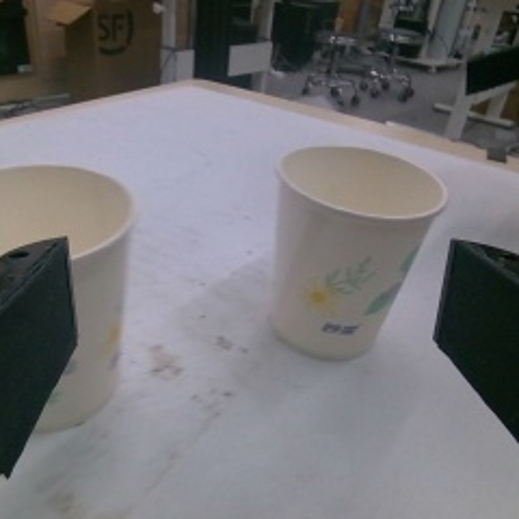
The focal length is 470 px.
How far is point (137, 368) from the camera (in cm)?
20.6
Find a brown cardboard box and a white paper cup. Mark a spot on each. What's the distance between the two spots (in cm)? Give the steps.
Brown cardboard box: pixel (111, 27), depth ~ 242.5 cm
White paper cup: pixel (362, 200), depth ~ 22.7 cm
Offset in the image plane ~ 132.4 cm
Depth offset = 242.5 - 22.7 = 219.8 cm
Distance = sqrt(offset in the image plane**2 + depth offset**2) = sqrt(132.4**2 + 219.8**2) = 256.6 cm
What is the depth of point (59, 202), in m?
0.185
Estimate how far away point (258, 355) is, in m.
0.218
